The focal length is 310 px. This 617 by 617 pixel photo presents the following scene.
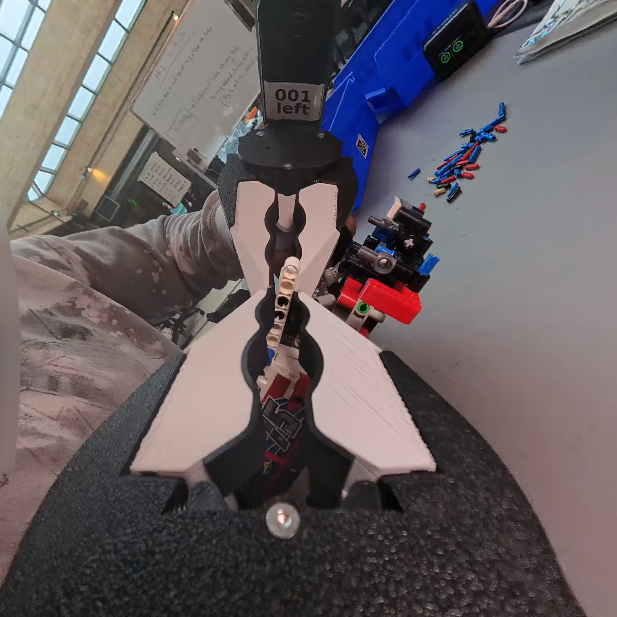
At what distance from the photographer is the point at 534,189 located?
0.271 meters

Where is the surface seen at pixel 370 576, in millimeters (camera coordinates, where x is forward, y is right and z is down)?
(44, 9, 40)

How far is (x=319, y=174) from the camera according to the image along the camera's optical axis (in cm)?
21.5

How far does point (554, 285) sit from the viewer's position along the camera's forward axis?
21.3cm

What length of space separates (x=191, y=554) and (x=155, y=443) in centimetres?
2.7

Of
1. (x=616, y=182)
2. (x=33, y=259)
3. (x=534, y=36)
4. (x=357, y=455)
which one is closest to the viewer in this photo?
(x=357, y=455)

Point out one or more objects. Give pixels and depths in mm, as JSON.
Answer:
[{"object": "brick model", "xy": [387, 273], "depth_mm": 142}, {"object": "grey desk", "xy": [534, 312], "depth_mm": 212}]

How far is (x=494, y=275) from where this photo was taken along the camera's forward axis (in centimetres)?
25.0

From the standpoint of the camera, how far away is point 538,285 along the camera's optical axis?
221 millimetres

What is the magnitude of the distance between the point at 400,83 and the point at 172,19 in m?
6.615

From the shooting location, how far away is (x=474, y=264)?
0.271m

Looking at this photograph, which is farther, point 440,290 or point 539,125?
point 539,125

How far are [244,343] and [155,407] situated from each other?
3.2 centimetres

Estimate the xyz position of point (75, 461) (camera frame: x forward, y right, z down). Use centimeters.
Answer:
(5.9, -4.9, 3.2)

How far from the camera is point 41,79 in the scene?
4.052 meters

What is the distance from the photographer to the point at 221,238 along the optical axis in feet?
1.119

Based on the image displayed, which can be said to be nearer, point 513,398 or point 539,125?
point 513,398

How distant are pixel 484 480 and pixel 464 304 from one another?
213 millimetres
